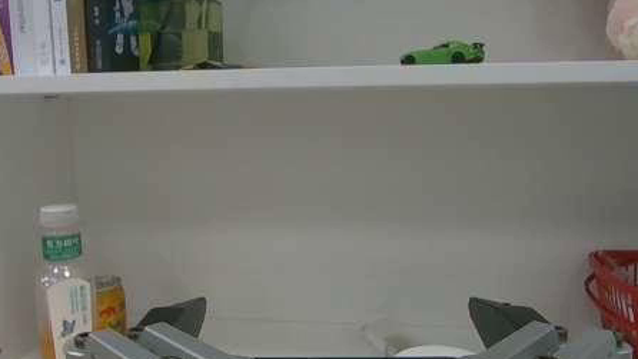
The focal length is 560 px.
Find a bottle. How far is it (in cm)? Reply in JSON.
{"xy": [65, 289], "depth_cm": 60.6}
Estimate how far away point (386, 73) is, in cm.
51.3
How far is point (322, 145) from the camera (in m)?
0.772
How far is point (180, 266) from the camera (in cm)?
82.6
